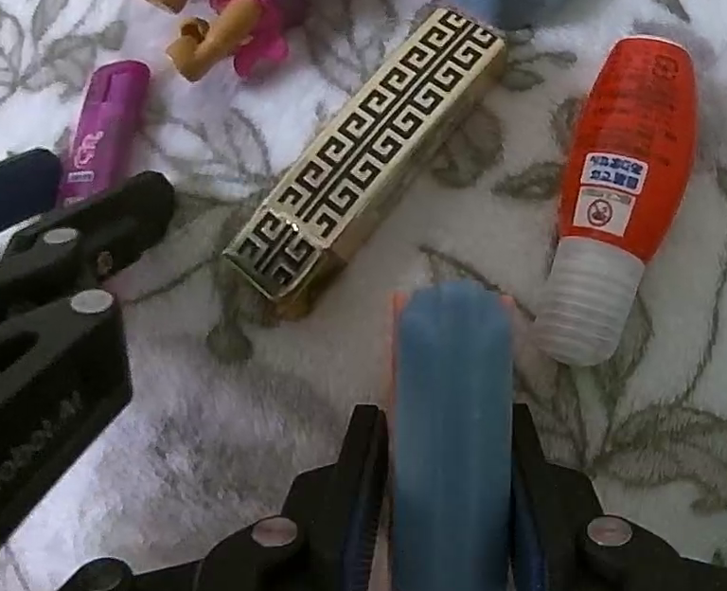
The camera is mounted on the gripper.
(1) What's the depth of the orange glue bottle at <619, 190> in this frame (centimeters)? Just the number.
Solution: 10.9
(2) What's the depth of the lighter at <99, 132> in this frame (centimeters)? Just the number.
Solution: 14.6
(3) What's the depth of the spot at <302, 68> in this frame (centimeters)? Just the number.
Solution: 14.8
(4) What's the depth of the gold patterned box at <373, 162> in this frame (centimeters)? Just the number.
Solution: 12.4
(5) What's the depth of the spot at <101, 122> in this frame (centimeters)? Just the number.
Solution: 14.6
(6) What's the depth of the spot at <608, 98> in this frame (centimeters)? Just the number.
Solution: 11.5
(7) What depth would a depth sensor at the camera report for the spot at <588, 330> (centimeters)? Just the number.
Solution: 11.3
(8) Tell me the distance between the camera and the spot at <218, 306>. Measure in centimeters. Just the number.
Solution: 14.1
